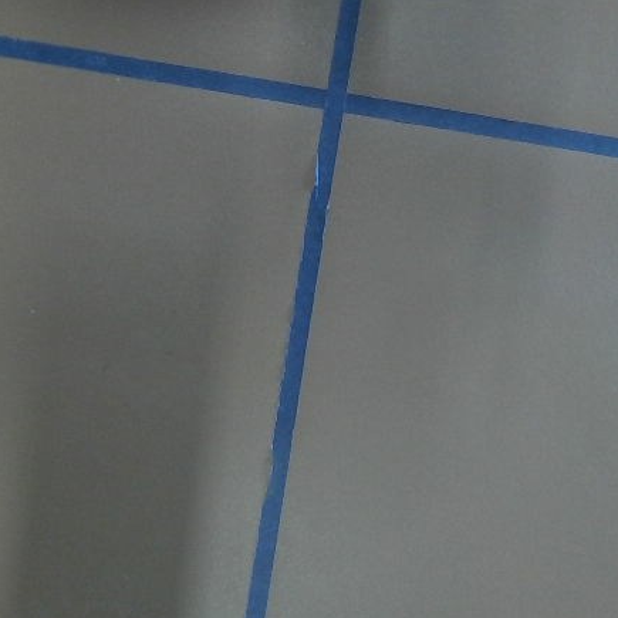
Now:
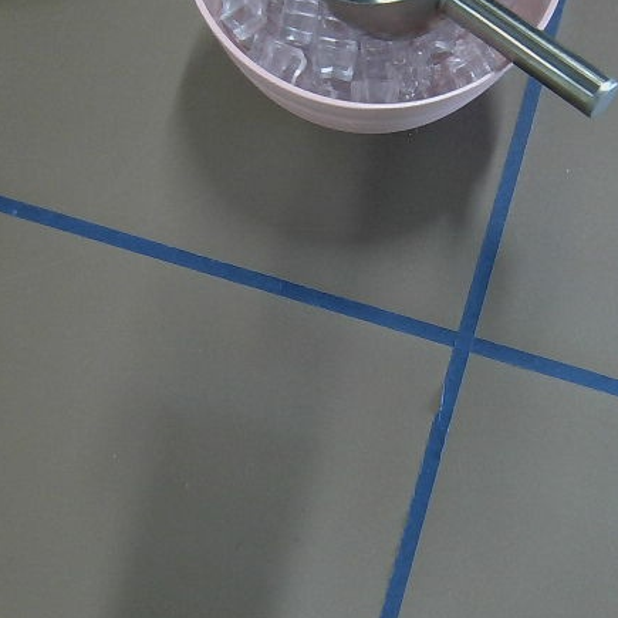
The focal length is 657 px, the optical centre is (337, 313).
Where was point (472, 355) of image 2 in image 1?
[347, 116]
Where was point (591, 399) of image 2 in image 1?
[490, 150]
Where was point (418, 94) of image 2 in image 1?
out of view
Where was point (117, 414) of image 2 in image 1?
out of view
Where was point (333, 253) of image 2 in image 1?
[163, 11]
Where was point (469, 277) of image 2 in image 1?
[333, 21]
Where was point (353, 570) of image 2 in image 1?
[239, 375]
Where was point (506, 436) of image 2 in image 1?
[395, 205]
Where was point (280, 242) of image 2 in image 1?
[96, 5]
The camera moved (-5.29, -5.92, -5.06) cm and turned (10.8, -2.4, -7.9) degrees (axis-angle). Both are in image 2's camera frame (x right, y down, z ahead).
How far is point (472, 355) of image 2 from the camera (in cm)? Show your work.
Match in image 1: (347, 116)
Lens distortion: small
Without the rotation = (347, 116) rotated by (-10.8, 2.4, 7.9) degrees = (391, 250)
Disparity in y = 250 - 355 = -105 px
Pixels from centre = 250 - 313 = -63 px
Depth = (focal length × move down - pixels from centre × move ahead) / disparity = (657 × (-5.92) - (-63) × (-5.06)) / (-105) = (-3889.44 - 318.78) / (-105) = -4208.22 / (-105) = 40.1 cm
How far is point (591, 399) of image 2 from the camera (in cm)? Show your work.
Match in image 1: (490, 150)
Lens distortion: small
Without the rotation = (490, 150) rotated by (-10.8, 2.4, 7.9) degrees = (527, 299)
Disparity in y = 299 - 399 = -100 px
Pixels from centre = 299 - 313 = -14 px
Depth = (focal length × move down - pixels from centre × move ahead) / disparity = (657 × (-5.92) - (-14) × (-5.06)) / (-100) = (-3889.44 - 70.84) / (-100) = -3960.28 / (-100) = 39.6 cm
